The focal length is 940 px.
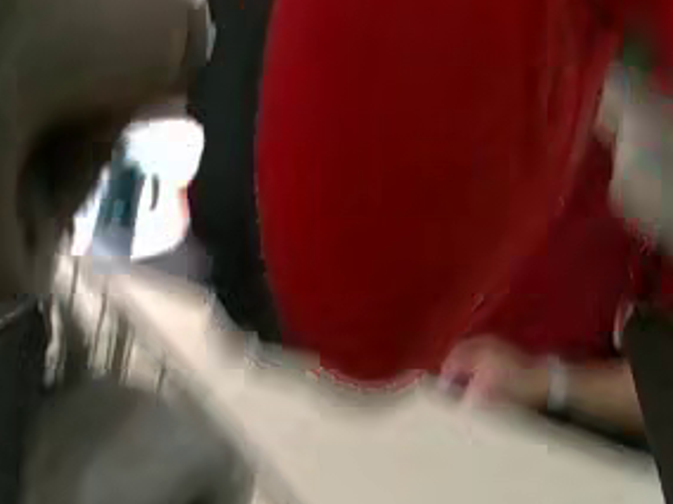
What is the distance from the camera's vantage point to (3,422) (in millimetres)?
84

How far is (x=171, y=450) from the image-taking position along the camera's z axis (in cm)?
20.3

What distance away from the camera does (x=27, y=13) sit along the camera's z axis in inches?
7.50

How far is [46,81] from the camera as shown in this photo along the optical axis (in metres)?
0.192

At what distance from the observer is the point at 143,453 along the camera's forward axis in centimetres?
19.9

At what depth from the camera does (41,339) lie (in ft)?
0.321

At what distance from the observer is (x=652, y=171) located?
0.251 meters
